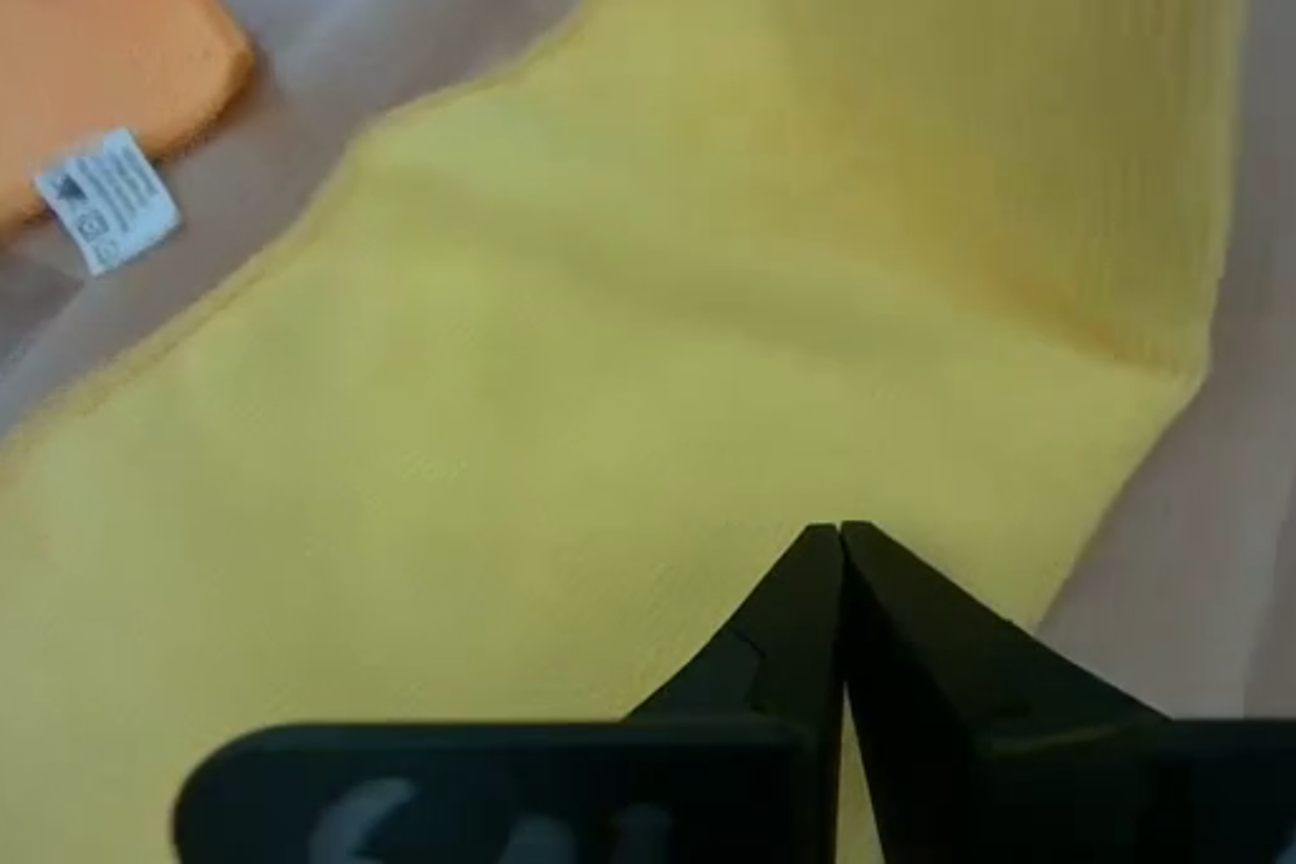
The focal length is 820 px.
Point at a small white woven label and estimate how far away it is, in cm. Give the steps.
Pixel: (109, 195)
Endpoints: (65, 230), (156, 172)
Apparent span = √((156 − 65)² + (230 − 172)²) = 108 px
Actual span ≈ 2.1 cm
Depth = focal length × actual span ÷ apparent span = 820 × 2.1 ÷ 108 = 15.9 cm
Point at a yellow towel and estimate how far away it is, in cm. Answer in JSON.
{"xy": [698, 334], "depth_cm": 13.5}
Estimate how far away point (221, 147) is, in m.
0.176
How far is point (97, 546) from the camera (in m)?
0.127
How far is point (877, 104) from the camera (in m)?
0.136
